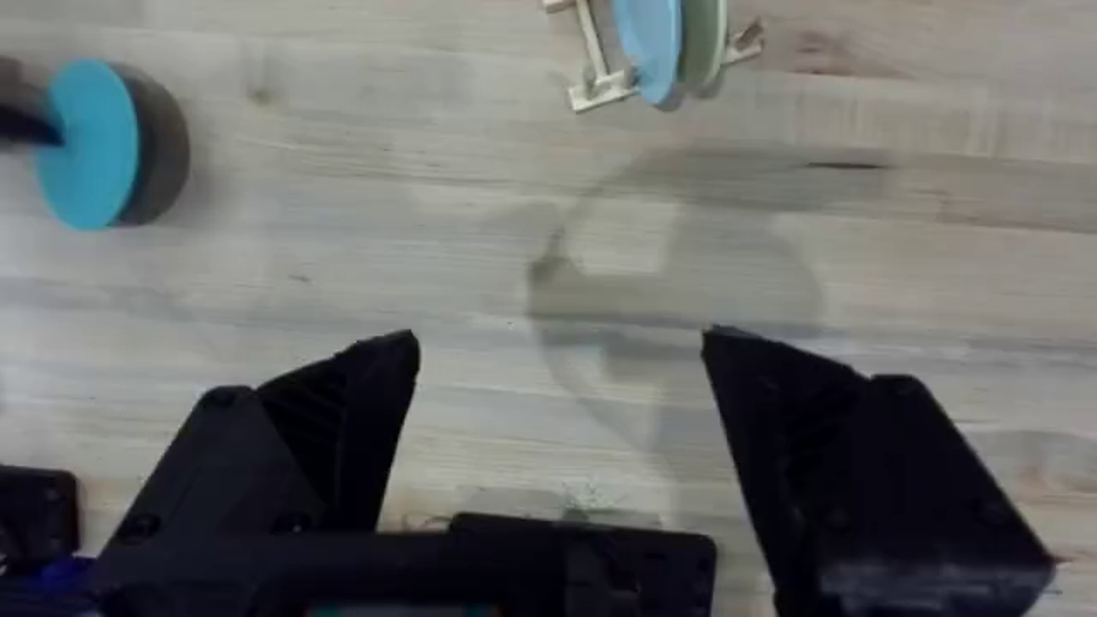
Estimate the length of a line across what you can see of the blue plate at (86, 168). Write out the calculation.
Real size ≈ 11.4 cm
Edges: (77, 228), (103, 64)
Size in pixels = sqrt((103 - 77)^2 + (228 - 64)^2) = 166 px
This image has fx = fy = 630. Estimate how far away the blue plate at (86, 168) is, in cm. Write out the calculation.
Depth = focal length * real size / size in pixels = 630 * 11.4 / 166 = 43.3 cm
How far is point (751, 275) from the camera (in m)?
0.440
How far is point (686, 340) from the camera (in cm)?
44.9
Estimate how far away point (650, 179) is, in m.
0.434
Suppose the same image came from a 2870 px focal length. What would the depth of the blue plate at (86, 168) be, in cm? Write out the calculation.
Depth = focal length * real size / size in pixels = 2870 * 11.4 / 166 = 197.1 cm
